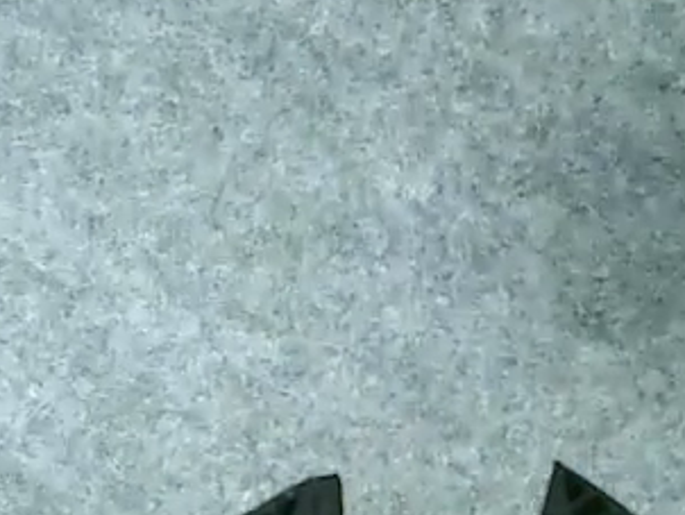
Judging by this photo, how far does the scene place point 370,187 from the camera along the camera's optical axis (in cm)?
19.9

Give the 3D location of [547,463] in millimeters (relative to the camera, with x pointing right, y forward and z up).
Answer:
(42, 205, -42)

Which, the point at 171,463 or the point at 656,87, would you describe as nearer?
the point at 656,87

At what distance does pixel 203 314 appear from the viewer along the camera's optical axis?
207 mm

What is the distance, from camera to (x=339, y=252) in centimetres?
20.2

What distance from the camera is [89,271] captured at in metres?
0.208

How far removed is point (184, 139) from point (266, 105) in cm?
1.7

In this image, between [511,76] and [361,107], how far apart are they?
0.029m

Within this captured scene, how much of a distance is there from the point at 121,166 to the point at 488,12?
76mm

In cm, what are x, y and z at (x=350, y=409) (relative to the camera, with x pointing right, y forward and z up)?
(0.2, 20.8, -3.1)

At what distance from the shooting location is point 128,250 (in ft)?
0.677

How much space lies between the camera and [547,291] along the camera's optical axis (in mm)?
199

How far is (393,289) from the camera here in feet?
0.663

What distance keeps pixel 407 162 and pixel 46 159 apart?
7.0 centimetres

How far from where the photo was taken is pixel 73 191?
205 mm

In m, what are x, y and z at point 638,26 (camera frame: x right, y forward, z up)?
(0.054, 0.189, 0.042)

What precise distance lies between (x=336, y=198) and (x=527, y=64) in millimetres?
44

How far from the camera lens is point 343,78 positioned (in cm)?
19.6

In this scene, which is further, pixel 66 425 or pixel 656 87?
pixel 66 425
